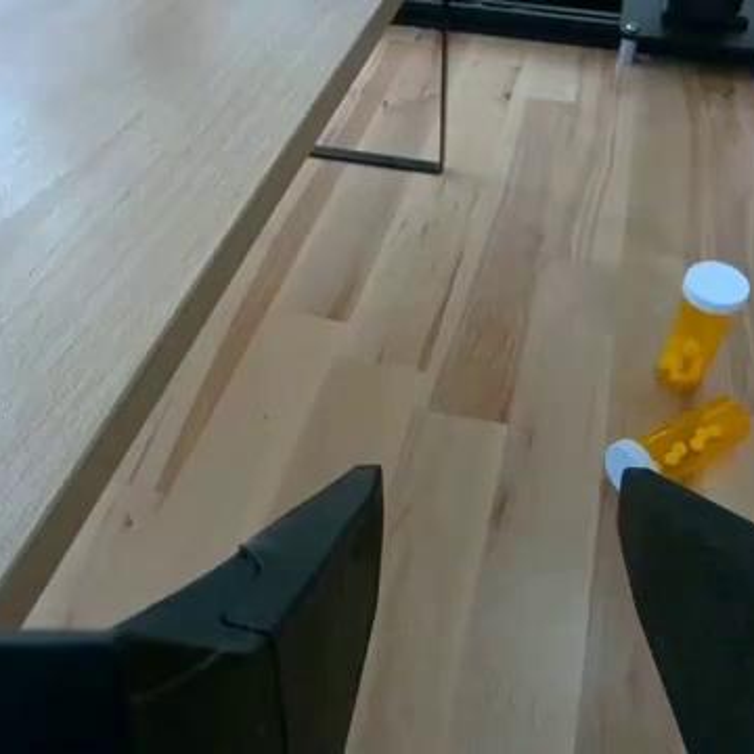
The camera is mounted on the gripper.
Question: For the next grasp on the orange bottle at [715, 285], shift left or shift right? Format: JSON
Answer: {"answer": "right"}

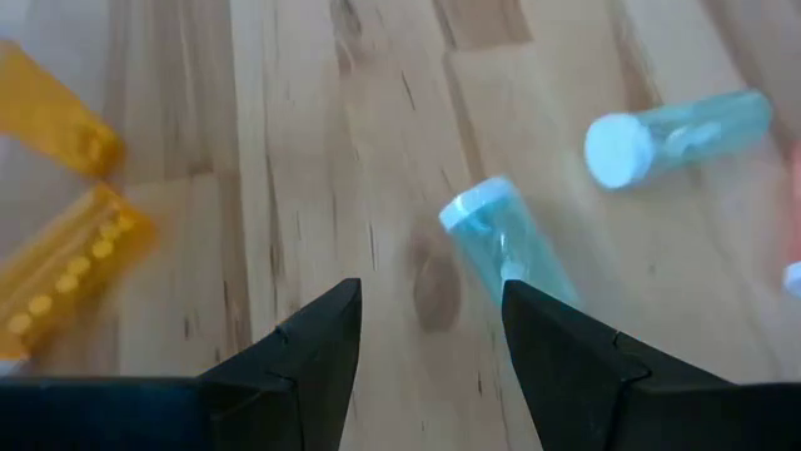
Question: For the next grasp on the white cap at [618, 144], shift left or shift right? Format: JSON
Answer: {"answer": "right"}

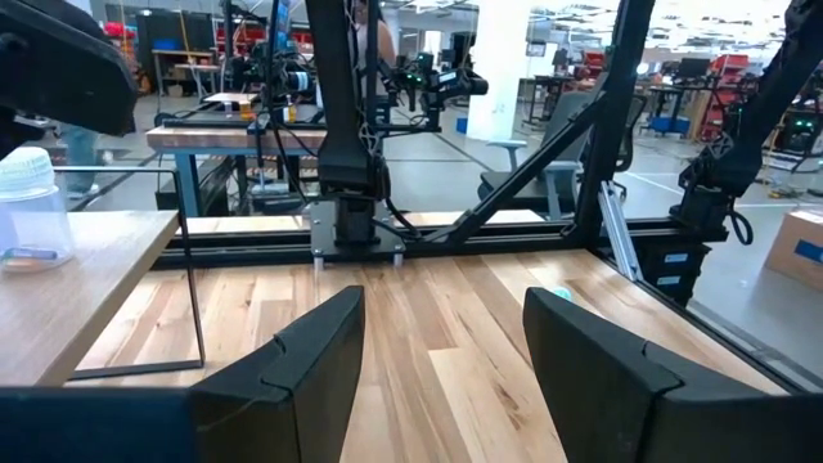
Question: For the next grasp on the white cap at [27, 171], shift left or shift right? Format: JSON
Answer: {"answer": "left"}

